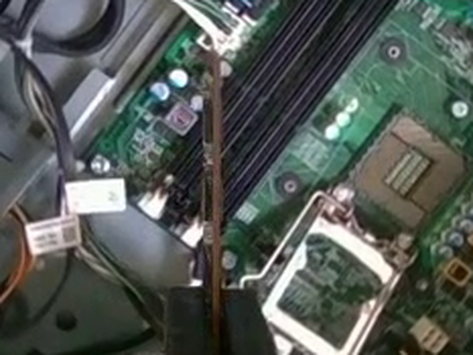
If you stood in front of the camera, facing it, which way, left or right, would you turn your head to look straight at the square processor socket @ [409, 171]?
left
With sorted(objs, key=lambda o: -o.x), would the square processor socket appear before or after a detection at the image's centre column?
before
